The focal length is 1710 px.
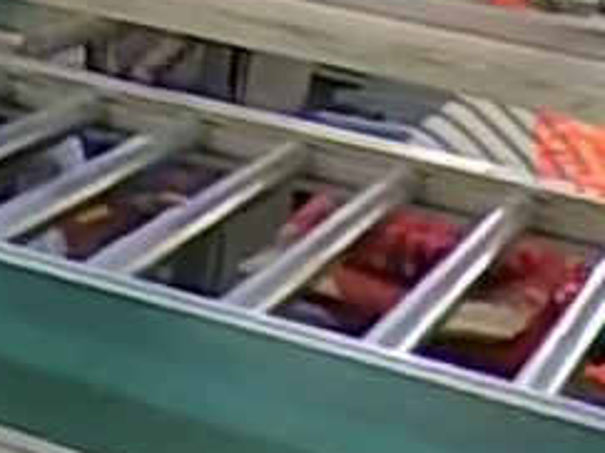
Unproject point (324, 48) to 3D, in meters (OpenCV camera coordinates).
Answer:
(0.014, -0.115, 1.105)

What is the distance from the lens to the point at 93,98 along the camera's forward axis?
2100 mm

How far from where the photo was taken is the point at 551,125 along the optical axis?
2419mm

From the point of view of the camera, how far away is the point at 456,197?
6.752ft

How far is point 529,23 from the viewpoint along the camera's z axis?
100.8 centimetres

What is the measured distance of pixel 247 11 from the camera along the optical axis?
1.104m

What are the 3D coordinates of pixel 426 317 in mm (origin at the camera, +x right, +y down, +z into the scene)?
(157, 115, 2179)

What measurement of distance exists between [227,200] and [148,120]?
10.52 inches

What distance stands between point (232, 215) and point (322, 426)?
919 mm

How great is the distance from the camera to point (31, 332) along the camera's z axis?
60.29 inches

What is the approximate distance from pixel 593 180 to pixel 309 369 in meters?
1.086

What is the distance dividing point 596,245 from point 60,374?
2.719 feet

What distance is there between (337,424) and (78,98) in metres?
0.872

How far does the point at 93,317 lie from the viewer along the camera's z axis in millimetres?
1556

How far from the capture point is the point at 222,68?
2.460 m

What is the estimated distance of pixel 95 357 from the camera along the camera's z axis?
1475 millimetres

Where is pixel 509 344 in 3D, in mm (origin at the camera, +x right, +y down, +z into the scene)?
(257, 148, 2149)

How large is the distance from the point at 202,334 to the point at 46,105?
0.762m
